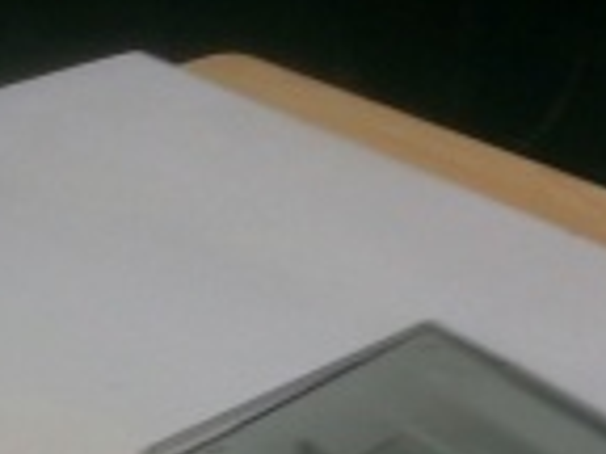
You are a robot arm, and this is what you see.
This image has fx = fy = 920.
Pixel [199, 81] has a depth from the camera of 26.8in.
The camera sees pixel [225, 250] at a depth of 18.4in.
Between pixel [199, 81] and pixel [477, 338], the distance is 13.9in.
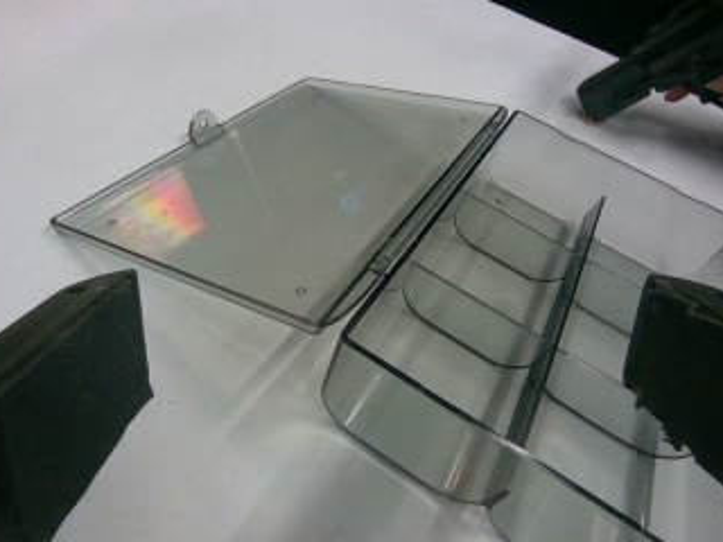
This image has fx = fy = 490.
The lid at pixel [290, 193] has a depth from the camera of 9.3in.
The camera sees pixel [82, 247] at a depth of 7.3in.
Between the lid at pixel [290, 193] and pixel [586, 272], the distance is 6.0in.
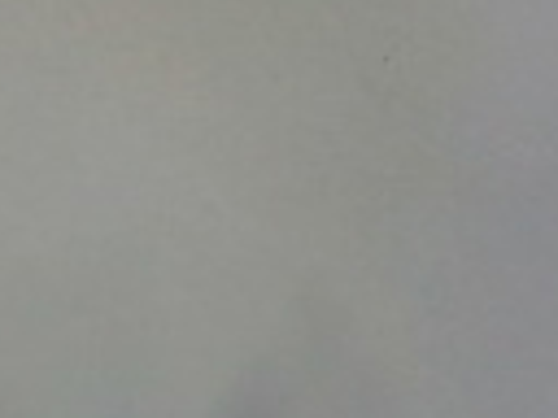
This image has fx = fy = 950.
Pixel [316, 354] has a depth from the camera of 7.5in.
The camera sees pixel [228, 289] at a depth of 7.7in.
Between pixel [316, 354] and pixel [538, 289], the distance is 2.4in.
